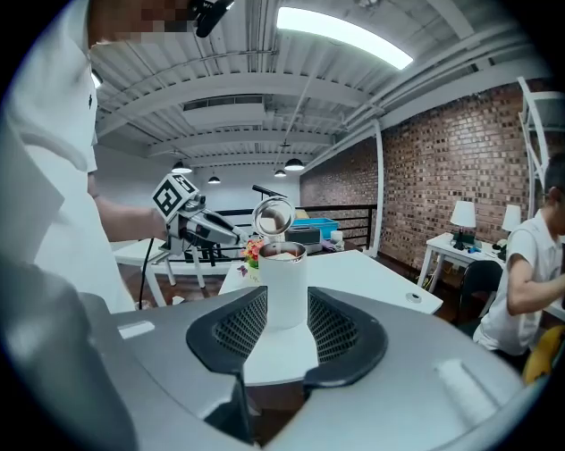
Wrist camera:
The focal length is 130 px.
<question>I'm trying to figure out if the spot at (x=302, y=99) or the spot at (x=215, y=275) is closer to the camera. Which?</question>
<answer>spot at (x=302, y=99)</answer>
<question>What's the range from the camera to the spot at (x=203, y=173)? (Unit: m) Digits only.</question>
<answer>4.54</answer>
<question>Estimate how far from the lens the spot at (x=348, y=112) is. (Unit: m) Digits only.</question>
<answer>2.23</answer>
